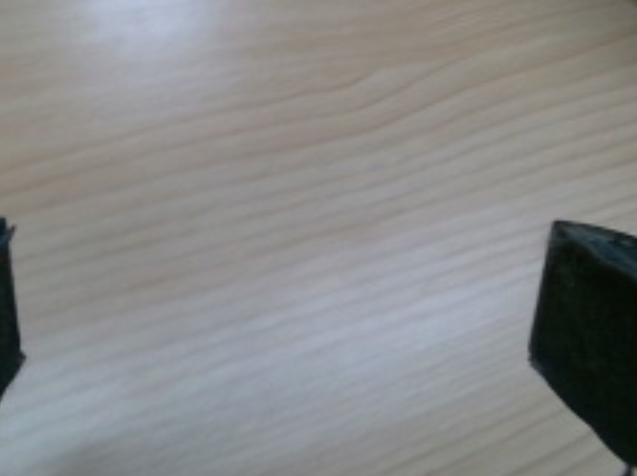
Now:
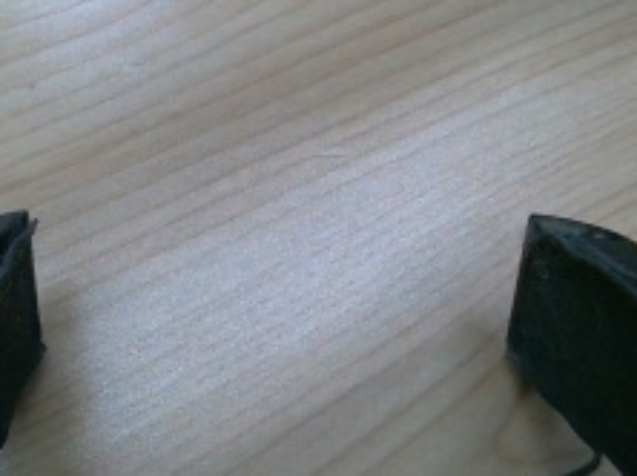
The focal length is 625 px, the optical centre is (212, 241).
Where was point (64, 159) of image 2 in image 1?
[335, 222]
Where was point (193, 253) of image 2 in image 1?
[431, 304]
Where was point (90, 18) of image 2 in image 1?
[346, 122]
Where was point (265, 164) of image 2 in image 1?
[479, 249]
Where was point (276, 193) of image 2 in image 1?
[488, 270]
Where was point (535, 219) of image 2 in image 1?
on the gripper
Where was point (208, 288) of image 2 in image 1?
[442, 329]
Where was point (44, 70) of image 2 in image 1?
[316, 155]
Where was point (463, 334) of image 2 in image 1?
hidden
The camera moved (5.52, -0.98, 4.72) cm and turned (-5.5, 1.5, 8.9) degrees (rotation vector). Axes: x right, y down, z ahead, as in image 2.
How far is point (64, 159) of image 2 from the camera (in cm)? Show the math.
Same point in image 1: (335, 222)
Lens distortion: small
Without the rotation = (335, 222) rotated by (5.5, -1.5, -8.9) degrees = (310, 144)
Shift in x = 310 - 64 = 246 px
Pixels from centre = 310 - 212 = 98 px
Depth = (focal length * move right - pixels from centre * move ahead) / shift = (625 * 5.52 - 98 * 4.72) / 246 = (3450 - 462.56) / 246 = 2987.44 / 246 = 12.1 cm
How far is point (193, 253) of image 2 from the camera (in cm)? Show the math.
Same point in image 1: (431, 304)
Lens distortion: small
Without the rotation = (431, 304) rotated by (5.5, -1.5, -8.9) degrees = (415, 211)
Shift in x = 415 - 193 = 222 px
Pixels from centre = 415 - 212 = 203 px
Depth = (focal length * move right - pixels from centre * move ahead) / shift = (625 * 5.52 - 203 * 4.72) / 222 = (3450 - 958.16) / 222 = 2491.84 / 222 = 11.2 cm
